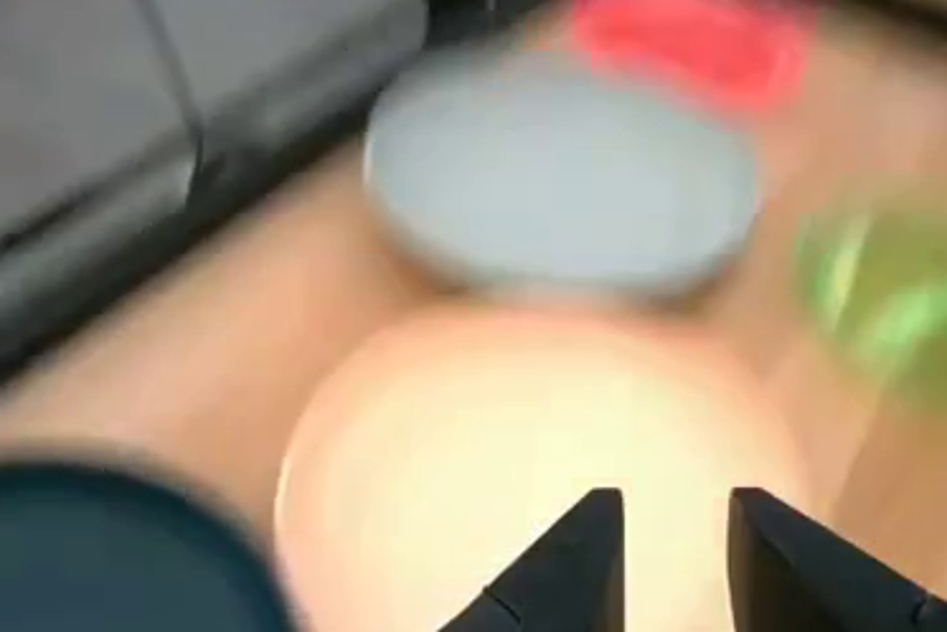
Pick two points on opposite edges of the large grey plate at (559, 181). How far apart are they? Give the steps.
Real span ≈ 19.0 cm
Edges: (366, 163), (756, 184)
Apparent span = √((756 − 366)² + (184 − 163)²) = 391 px
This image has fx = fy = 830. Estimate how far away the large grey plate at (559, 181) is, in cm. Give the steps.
Depth = focal length × real span / apparent span = 830 × 19.0 / 391 = 40.3 cm
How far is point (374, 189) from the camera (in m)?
0.375
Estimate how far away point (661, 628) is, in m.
0.281
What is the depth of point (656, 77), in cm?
49.2
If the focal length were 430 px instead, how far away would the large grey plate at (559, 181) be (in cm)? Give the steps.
Depth = focal length × real span / apparent span = 430 × 19.0 / 391 = 20.9 cm
